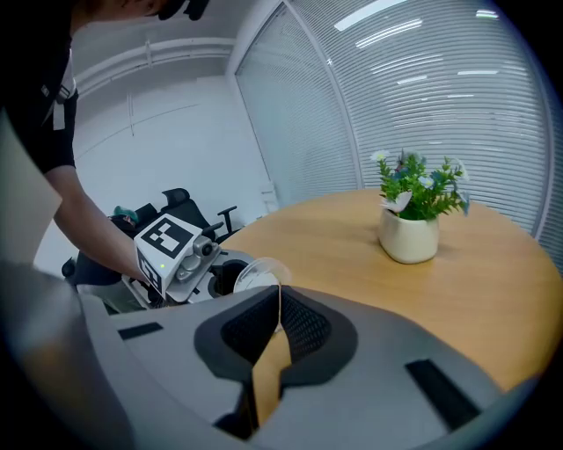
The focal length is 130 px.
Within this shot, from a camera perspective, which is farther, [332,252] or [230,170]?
[230,170]

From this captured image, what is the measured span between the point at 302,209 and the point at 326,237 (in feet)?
0.972

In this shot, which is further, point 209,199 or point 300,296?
point 209,199

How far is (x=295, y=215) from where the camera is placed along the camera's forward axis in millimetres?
568

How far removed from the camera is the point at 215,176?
1.474 metres

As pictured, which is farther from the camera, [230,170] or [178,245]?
[230,170]

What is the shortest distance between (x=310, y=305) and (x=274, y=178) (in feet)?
5.060

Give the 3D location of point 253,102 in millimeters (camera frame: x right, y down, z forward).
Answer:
(-322, -1308, 1149)

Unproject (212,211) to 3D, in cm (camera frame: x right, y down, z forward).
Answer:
(-87.2, -11.8, 151.9)

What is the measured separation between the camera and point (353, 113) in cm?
59.1

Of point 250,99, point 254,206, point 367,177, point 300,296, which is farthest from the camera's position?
point 254,206

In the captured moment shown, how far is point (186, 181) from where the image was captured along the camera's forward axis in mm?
1303

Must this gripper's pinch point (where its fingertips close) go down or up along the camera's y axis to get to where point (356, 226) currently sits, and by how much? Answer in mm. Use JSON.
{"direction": "up", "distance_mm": 38}

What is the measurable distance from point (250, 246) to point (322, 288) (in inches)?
10.86

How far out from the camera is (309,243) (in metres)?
0.337

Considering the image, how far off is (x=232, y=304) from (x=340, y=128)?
985mm

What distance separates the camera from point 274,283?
0.147 meters

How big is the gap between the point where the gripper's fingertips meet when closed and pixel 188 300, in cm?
11.3

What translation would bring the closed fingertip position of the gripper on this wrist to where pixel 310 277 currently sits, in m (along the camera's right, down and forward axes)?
(0.059, 0.052, 0.125)

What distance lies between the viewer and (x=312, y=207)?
59.7cm

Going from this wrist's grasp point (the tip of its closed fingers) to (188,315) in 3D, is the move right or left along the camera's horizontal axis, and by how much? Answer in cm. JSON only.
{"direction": "left", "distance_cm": 3.9}

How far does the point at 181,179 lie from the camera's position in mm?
1273

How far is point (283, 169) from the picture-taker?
1.316 metres

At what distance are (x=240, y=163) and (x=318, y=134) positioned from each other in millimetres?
1117

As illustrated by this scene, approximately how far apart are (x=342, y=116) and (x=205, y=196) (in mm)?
1570

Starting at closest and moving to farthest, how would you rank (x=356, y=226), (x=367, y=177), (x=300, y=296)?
(x=300, y=296) < (x=356, y=226) < (x=367, y=177)

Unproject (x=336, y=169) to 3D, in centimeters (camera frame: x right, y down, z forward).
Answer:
(38.2, -37.1, 87.5)
